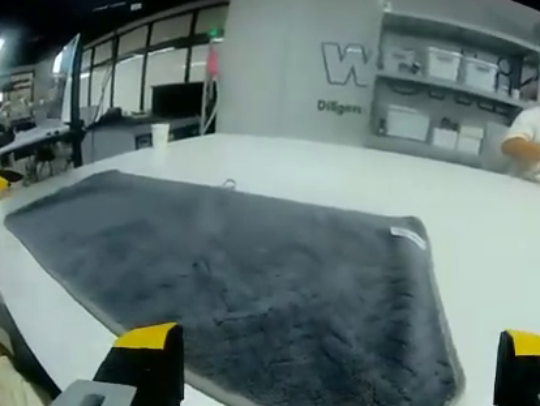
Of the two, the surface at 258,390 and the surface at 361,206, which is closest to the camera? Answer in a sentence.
It's the surface at 258,390.
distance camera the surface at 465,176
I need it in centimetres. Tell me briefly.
Approximately 75.0cm.
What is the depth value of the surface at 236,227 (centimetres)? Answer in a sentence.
Its depth is about 34.8cm.
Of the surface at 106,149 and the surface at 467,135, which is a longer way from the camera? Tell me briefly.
Looks like the surface at 106,149.
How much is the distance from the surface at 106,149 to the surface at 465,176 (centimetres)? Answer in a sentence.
That's roughly 270.8cm.
